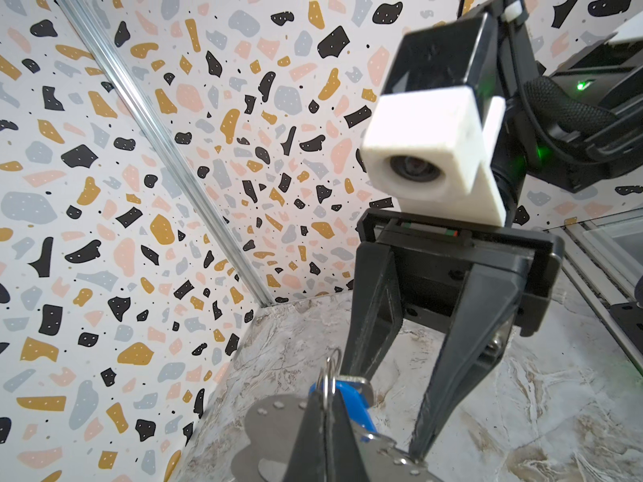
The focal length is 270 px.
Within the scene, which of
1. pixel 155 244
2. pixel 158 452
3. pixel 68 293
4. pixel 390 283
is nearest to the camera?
pixel 390 283

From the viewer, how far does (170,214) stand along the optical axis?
2.134ft

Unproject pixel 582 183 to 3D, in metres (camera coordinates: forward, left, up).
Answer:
(0.173, -0.166, 0.034)

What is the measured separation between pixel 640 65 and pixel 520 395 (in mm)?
364

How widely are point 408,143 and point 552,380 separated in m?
0.444

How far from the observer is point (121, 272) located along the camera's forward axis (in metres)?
0.526

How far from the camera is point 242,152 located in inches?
25.50

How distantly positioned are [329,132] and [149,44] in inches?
16.09

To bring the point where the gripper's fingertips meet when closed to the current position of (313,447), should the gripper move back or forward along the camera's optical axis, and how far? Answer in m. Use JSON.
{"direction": "back", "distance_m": 0.025}

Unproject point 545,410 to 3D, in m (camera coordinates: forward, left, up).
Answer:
(0.333, -0.285, -0.202)

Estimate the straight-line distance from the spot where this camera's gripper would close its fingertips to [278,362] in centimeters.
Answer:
55.0

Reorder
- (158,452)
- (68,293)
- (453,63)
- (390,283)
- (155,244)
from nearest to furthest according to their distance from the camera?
1. (453,63)
2. (390,283)
3. (68,293)
4. (158,452)
5. (155,244)

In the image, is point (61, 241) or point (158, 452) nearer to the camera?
point (61, 241)

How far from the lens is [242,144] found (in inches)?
25.16

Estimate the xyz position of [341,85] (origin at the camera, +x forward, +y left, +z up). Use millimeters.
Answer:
(539, -38, 281)

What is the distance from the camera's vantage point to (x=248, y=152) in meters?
0.645

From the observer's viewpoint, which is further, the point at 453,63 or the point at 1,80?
the point at 1,80

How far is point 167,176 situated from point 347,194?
0.440 metres

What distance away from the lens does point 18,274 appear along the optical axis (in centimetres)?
40.1

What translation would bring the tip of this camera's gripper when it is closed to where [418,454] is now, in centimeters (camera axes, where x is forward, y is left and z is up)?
(0.9, -3.8, -2.1)

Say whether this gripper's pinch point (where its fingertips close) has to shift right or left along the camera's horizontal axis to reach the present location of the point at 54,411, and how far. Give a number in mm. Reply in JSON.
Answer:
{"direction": "left", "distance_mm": 399}

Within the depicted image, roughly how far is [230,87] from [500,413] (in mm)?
714

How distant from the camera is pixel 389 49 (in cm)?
49.8

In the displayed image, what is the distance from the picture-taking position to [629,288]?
0.409 m

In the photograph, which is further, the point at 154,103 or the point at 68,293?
the point at 154,103

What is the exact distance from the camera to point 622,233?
19.40 inches

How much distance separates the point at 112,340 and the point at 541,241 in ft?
2.038
